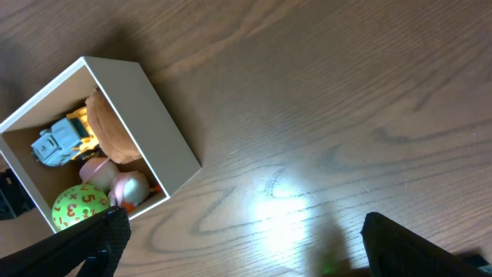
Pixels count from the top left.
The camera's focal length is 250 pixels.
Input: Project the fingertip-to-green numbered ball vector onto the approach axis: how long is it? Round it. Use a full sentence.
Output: Measured along the approach axis, the fingertips are short of the green numbered ball by 19 cm.
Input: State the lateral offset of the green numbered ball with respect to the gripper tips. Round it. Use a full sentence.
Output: To line the gripper up with the green numbered ball, it needs to move 21 cm to the left.
